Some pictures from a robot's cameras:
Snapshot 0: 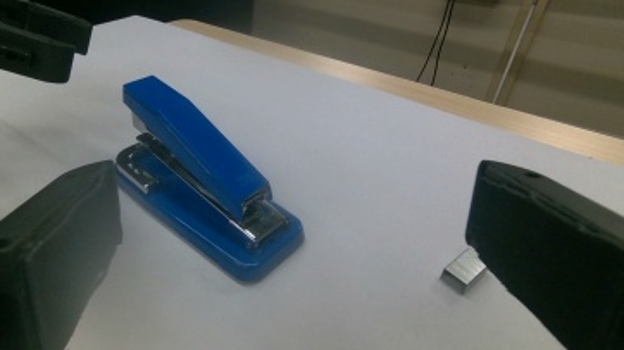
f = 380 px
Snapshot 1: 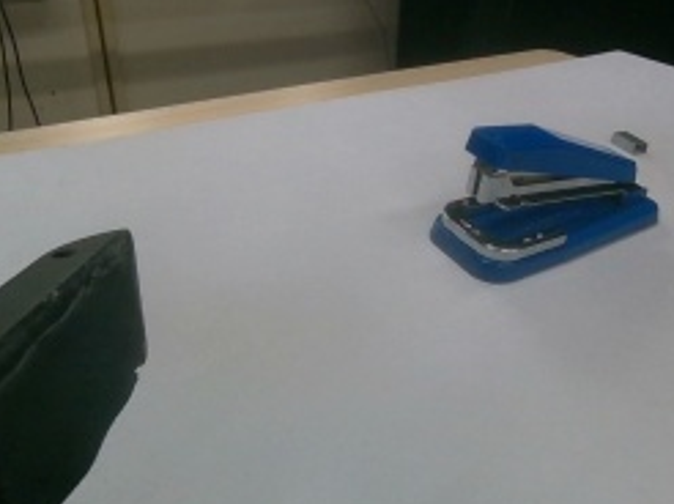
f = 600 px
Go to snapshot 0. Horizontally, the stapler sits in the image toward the left.
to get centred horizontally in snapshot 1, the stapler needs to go left.
